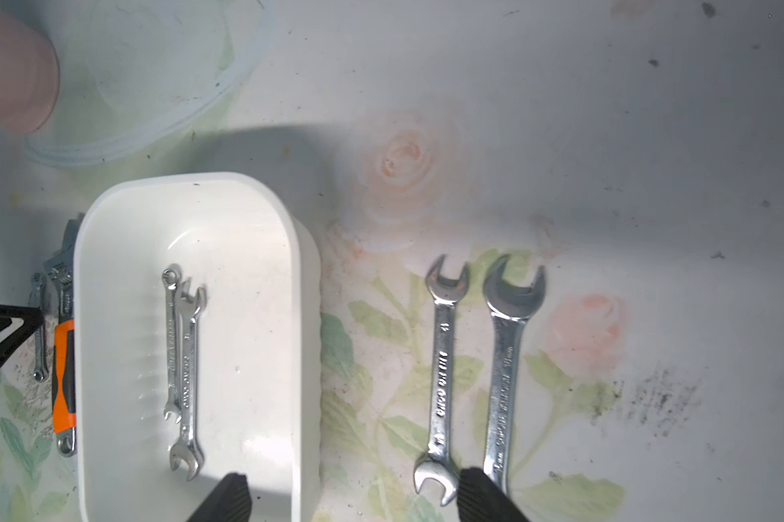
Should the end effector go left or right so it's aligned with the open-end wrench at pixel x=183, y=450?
Left
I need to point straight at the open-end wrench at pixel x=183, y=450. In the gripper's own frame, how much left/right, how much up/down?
Left: 13.5 cm, down: 14.7 cm
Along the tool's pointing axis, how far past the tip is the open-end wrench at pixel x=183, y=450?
13.0 cm
